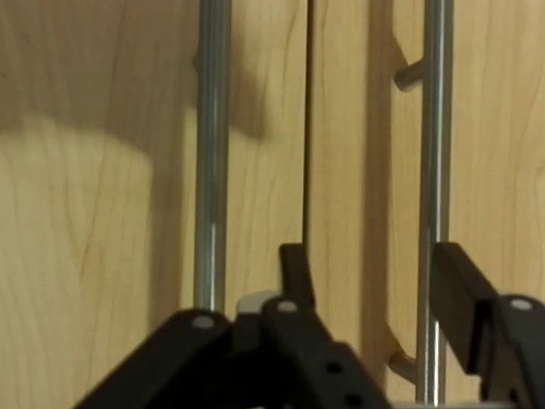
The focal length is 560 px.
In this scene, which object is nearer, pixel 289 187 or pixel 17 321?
pixel 17 321

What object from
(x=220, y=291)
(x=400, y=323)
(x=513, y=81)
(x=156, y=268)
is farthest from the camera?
(x=513, y=81)

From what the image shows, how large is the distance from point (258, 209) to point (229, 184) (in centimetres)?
1.6

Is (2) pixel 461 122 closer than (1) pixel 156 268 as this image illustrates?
No

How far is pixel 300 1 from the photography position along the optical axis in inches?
9.85

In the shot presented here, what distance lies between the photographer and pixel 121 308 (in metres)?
0.224

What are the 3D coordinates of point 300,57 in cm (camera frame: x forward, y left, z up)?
(24.9, -1.2, 6.4)

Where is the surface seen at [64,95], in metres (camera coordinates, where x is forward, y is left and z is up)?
(0.222, 0.081, 0.043)

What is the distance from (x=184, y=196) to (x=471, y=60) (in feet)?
0.491

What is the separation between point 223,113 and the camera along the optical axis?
208 mm

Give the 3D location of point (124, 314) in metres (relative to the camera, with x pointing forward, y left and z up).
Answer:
(0.224, 0.059, -0.044)

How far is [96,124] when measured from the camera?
0.225m

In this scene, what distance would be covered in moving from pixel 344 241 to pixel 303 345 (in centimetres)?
14.7

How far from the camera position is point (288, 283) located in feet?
0.460

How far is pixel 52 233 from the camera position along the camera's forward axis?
0.718 feet

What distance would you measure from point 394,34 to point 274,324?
7.21 inches

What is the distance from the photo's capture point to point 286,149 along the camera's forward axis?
245 millimetres

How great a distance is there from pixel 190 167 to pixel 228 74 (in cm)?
4.4

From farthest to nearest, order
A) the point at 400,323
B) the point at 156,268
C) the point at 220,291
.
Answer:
the point at 400,323 → the point at 156,268 → the point at 220,291

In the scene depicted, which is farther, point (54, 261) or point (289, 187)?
point (289, 187)

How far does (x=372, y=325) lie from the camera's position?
0.820 feet

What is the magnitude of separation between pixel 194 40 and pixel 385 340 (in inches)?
6.07

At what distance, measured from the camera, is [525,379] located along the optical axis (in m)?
0.093
